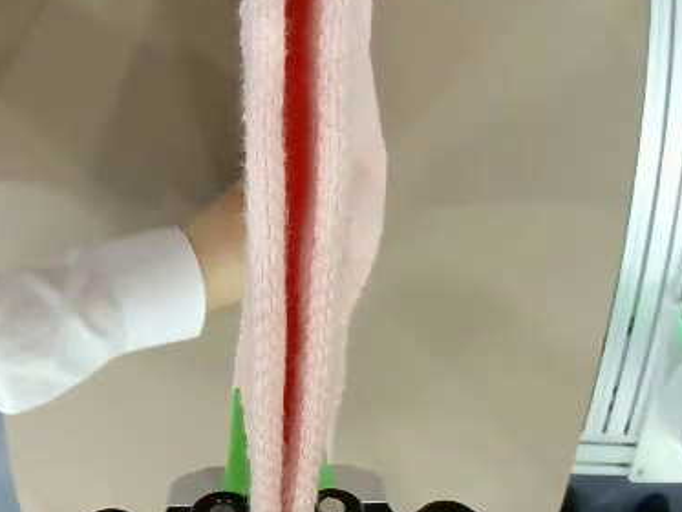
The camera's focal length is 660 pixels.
Operator: The surface at 500,478 or the surface at 664,328: which one is nearer the camera? Use a full sentence.
Robot: Looking at the surface at 500,478 and the surface at 664,328, the camera sits closer to the surface at 500,478.
Operator: depth from camera for the surface at 114,77
Use cm. Use a full sentence.
Robot: The z-distance from the camera to the surface at 114,77 is 53.4cm.
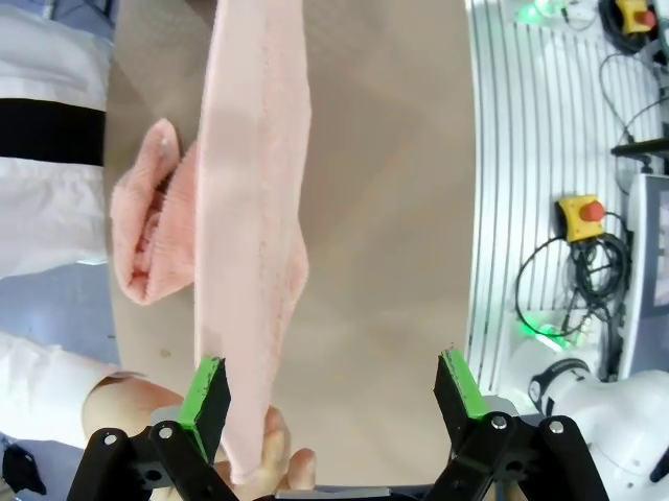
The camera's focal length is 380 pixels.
Operator: depth from camera for the surface at 577,367
Use cm. Use a full sentence.
Robot: The z-distance from the camera to the surface at 577,367 is 54.4cm.
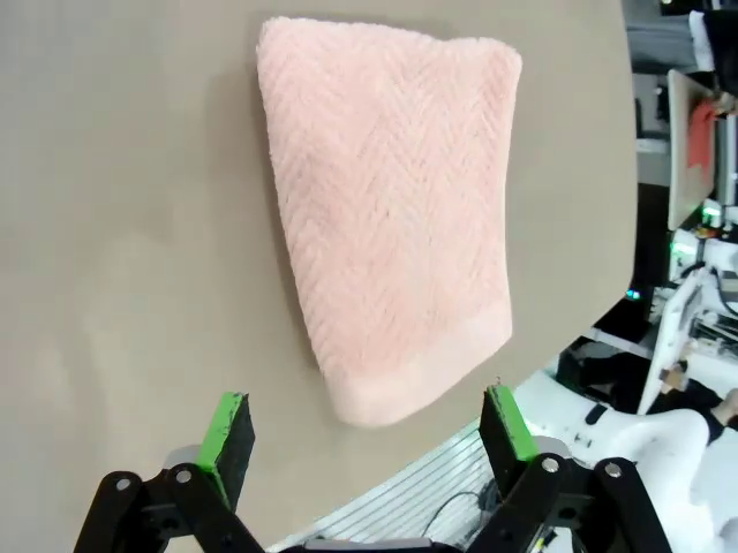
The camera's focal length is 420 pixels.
Operator: depth from camera for the towel at 391,206
Use cm. Use a full sentence.
Robot: The z-distance from the camera to the towel at 391,206 is 24.5cm.
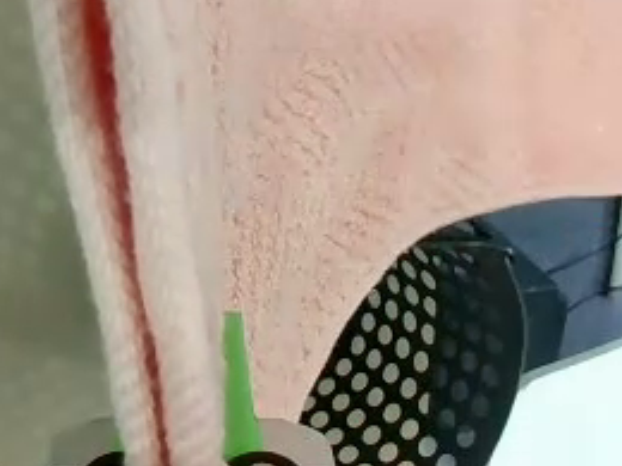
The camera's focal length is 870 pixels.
Operator: depth from camera for the surface at 27,149
Use cm. Use a full sentence.
Robot: The z-distance from the camera to the surface at 27,149 is 53.3cm.
